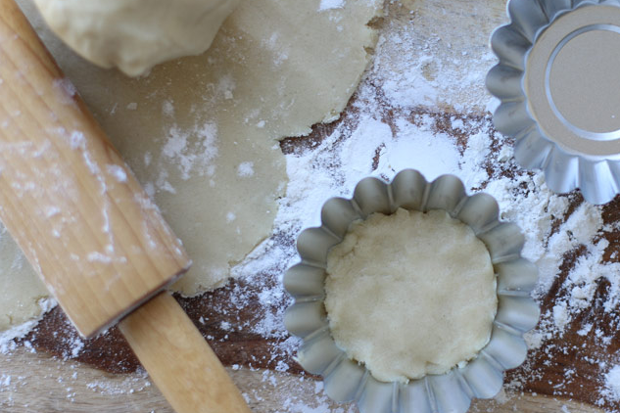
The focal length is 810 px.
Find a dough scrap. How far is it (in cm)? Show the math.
Pixel: (409, 295)
Edges: (325, 298), (496, 289)
Span in pixels = √((496 - 325)² + (298 - 289)²) = 171 px
Physical span ≈ 6.8 cm
Distance = focal length · physical span / span in pixels = 810 · 6.8 / 171 = 32.2 cm
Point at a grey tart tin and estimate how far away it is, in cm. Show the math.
Pixel: (430, 387)
Edges: (328, 394), (497, 205)
Span in pixels = √((497 - 328)² + (394 - 205)²) = 254 px
Physical span ≈ 9.9 cm
Distance = focal length · physical span / span in pixels = 810 · 9.9 / 254 = 31.6 cm
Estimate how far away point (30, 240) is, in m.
0.297
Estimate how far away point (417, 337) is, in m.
0.317
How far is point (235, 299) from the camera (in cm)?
33.1
